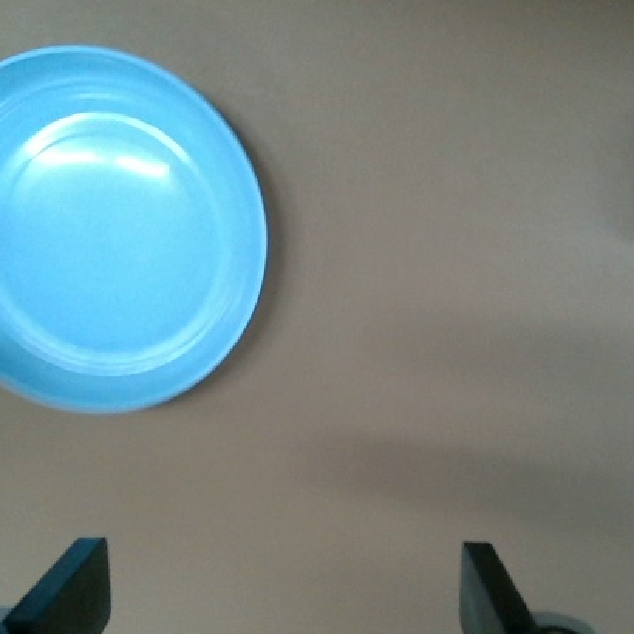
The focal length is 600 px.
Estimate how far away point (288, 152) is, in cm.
34.2
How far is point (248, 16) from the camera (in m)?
0.33
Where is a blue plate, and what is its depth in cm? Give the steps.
Pixel: (87, 234)
Endpoints: (85, 47), (85, 410)
Size in the image = 410 - 47 = 363 px
True size ≈ 20.0 cm
Depth = focal length × true size / size in the image = 600 × 20.0 / 363 = 33.1 cm
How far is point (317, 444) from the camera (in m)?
0.38
